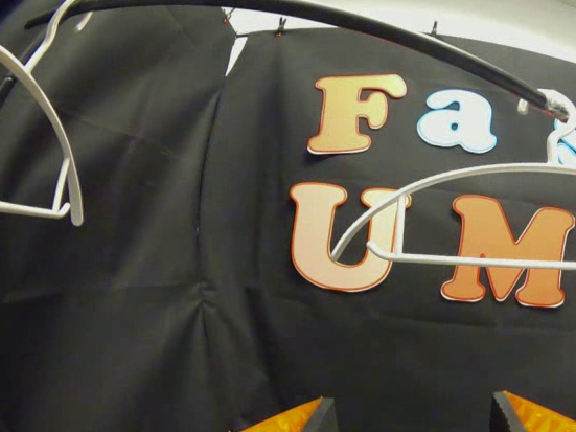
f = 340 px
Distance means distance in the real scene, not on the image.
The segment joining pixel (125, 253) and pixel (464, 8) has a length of 158.7 cm.
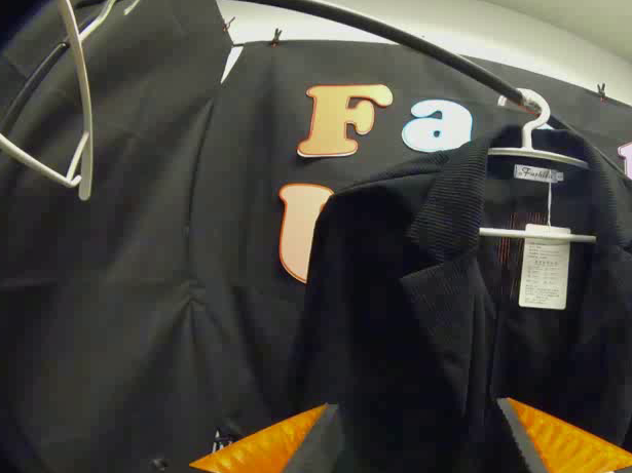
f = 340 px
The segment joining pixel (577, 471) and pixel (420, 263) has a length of 22.6 cm.
